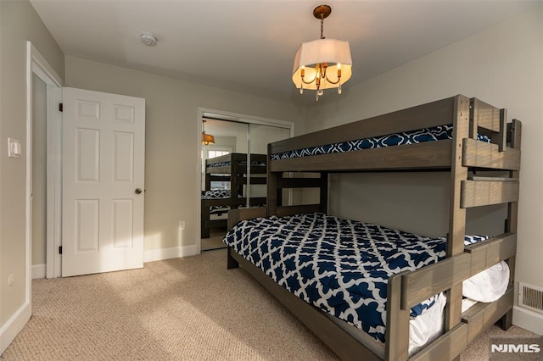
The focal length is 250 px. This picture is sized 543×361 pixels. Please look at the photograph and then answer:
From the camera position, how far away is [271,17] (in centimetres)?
187

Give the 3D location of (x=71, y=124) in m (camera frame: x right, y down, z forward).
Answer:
(-1.97, -0.55, 2.44)

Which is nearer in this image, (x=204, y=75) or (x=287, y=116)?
(x=204, y=75)

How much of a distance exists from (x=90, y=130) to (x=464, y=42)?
3.58 metres

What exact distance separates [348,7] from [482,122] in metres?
1.15

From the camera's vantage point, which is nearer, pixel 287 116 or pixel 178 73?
pixel 178 73

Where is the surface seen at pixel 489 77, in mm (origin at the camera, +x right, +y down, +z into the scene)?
(1743, -822, 1970)

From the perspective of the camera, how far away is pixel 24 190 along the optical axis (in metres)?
1.70

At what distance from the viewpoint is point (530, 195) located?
1.74 metres

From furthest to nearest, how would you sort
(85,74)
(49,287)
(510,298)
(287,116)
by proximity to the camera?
(287,116) > (85,74) > (49,287) > (510,298)

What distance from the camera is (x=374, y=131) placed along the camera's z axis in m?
1.61

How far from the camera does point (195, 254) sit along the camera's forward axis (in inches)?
127

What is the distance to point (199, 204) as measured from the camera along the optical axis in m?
3.27

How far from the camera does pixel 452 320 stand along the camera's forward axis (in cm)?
125

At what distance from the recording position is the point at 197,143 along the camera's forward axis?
10.7 feet

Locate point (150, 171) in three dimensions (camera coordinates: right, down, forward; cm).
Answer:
(-145, -11, 297)

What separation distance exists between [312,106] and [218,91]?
150 centimetres

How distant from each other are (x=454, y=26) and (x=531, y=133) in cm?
99

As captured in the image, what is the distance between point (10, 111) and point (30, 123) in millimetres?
228

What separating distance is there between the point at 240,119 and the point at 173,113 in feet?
2.99

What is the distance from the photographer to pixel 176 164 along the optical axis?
10.3ft

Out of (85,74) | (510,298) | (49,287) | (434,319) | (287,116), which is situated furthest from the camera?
(287,116)
